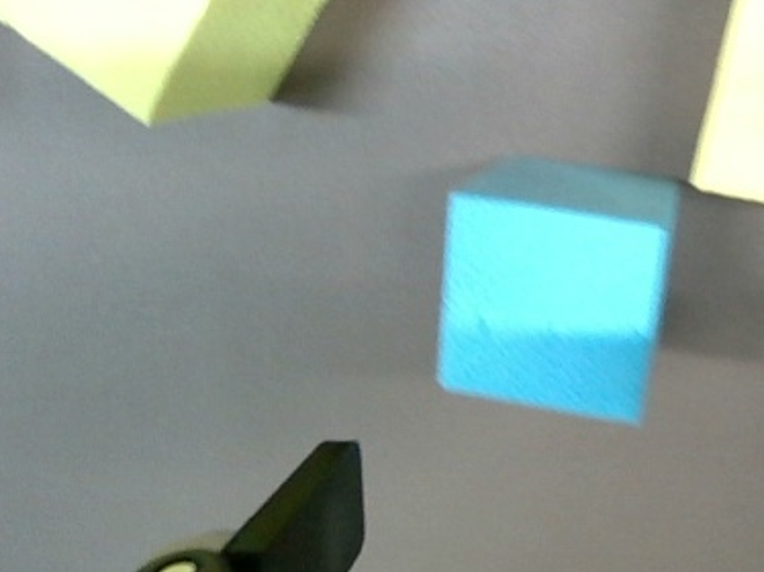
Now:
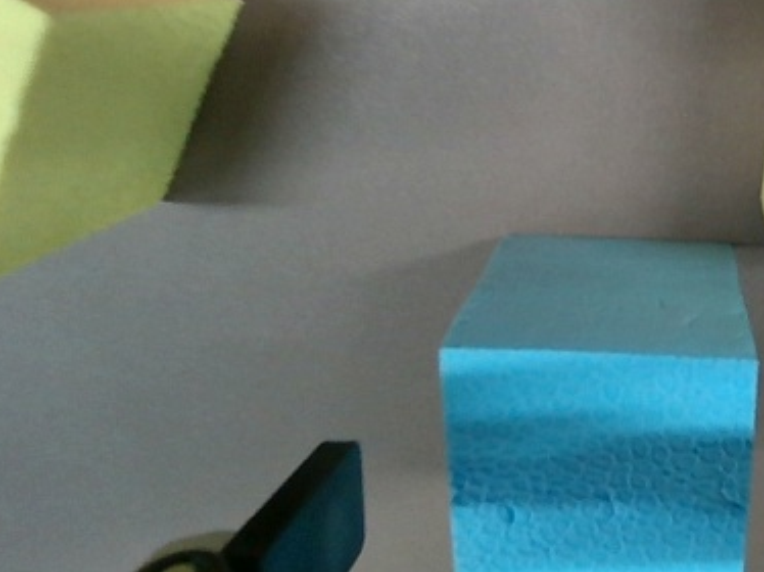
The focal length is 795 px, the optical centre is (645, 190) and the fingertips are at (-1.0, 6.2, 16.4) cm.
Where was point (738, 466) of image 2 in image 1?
[645, 306]
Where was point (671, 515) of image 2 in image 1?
[596, 340]
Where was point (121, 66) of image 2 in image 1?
out of view
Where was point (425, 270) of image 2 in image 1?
[449, 175]
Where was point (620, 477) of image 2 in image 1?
[564, 307]
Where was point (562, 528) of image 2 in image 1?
[520, 343]
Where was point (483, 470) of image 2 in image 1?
[470, 291]
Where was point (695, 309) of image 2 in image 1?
[634, 203]
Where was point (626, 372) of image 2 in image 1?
[575, 228]
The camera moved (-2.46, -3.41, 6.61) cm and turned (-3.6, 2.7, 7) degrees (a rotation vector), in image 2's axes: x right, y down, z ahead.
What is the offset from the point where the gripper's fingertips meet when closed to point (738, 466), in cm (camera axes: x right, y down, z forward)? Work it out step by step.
In image 1: (645, 306)
Lens distortion: small
Without the rotation = (645, 306) rotated by (3.6, -2.7, -7) degrees = (619, 257)
Shift in y = 257 − 466 = -209 px
Pixels from centre = 257 − 190 = 67 px
Depth = (focal length × move down − pixels from centre × move ahead) ÷ shift = (795 × (-3.41) − 67 × 6.61) ÷ (-209) = (-2710.95 − 442.87) ÷ (-209) = -3153.82 ÷ (-209) = 15.1 cm
Right of the camera = (x − centre x) × depth ÷ focal length = (738 − 645) × 15.1 ÷ 795 = 1.8 cm
Down from the camera = (y − centre y) × depth ÷ focal length = (466 − 190) × 15.1 ÷ 795 = 5.2 cm
Offset = (right, down, depth) − fingertips = (1.8, 5.2, 15.1) − (-1.0, 6.2, 16.4) = (2.8, -1.0, -1.3) cm
If I closed now, would that point be between the fingertips? maybe
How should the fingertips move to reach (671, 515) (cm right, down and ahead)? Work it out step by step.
In image 1: (596, 340)
Lens distortion: small
Without the rotation = (596, 340) rotated by (3.6, -2.7, -7) degrees = (575, 296)
Shift in y = 296 − 515 = -219 px
Pixels from centre = 296 − 190 = 106 px
Depth = (focal length × move down − pixels from centre × move ahead) ÷ shift = (795 × (-3.41) − 106 × 6.61) ÷ (-219) = (-2710.95 − 700.66) ÷ (-219) = -3411.61 ÷ (-219) = 15.6 cm
Right of the camera = (x − centre x) × depth ÷ focal length = (671 − 645) × 15.6 ÷ 795 = 0.5 cm
Down from the camera = (y − centre y) × depth ÷ focal length = (515 − 190) × 15.6 ÷ 795 = 6.4 cm
Offset = (right, down, depth) − fingertips = (0.5, 6.4, 15.6) − (-1.0, 6.2, 16.4) = (1.5, 0.2, -0.8) cm
If I closed now, would that point be between the fingertips? yes
